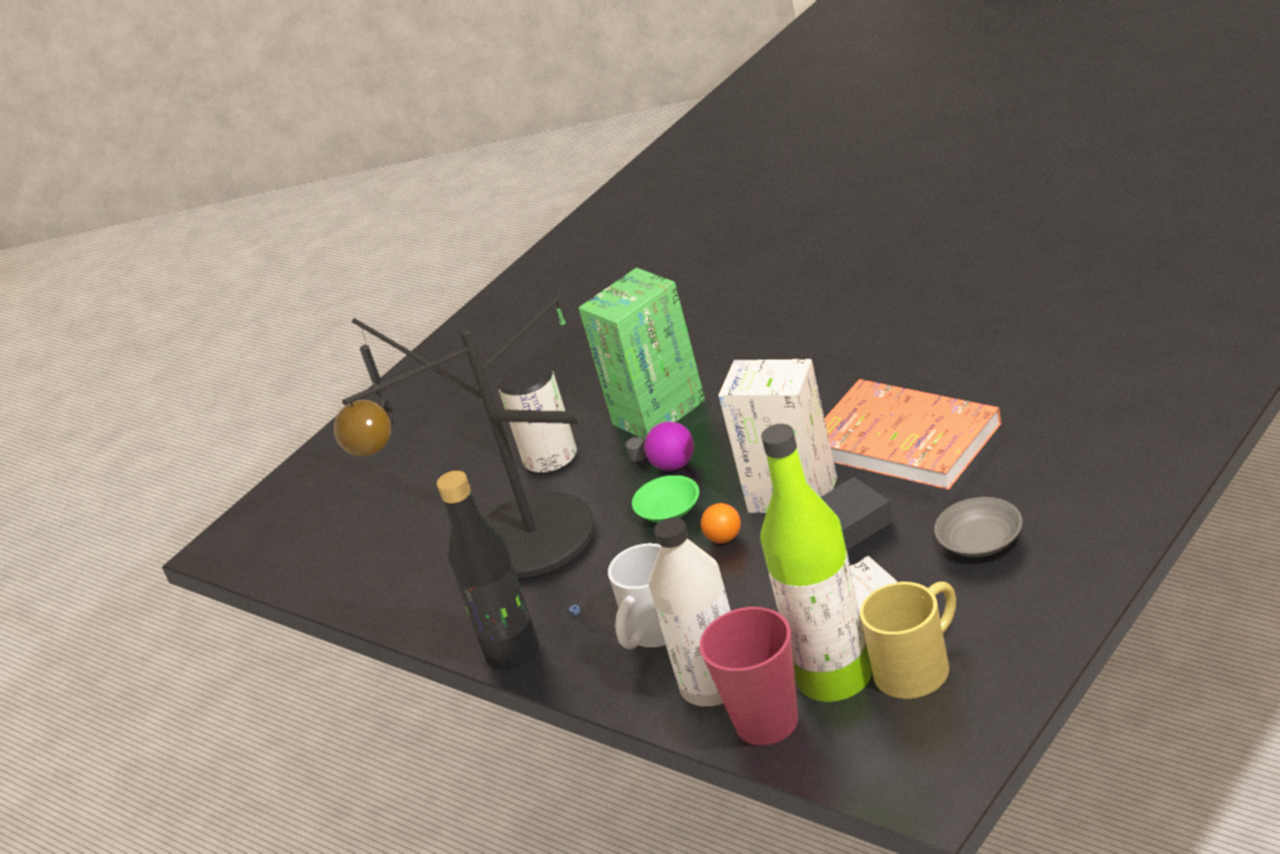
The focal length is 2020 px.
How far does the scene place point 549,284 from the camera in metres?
2.74

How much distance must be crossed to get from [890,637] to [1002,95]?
1.21m

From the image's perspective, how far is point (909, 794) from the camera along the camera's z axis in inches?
72.78

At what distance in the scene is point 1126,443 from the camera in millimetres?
2185

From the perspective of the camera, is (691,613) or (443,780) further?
(443,780)

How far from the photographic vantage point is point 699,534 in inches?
87.64

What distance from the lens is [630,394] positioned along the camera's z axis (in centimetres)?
235.9

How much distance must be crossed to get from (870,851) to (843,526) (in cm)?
78.4

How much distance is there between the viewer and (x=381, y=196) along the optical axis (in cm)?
466.9

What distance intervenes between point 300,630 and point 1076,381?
92.5 cm

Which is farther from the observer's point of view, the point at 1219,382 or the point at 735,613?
the point at 1219,382

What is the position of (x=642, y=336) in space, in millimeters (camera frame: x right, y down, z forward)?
(3, -104, 2327)

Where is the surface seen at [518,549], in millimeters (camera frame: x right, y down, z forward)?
(-136, 137, 2255)

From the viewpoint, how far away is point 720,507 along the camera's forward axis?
86.08 inches

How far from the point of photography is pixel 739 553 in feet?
7.17

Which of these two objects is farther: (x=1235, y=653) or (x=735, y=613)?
(x=1235, y=653)

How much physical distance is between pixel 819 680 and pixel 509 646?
0.34 m
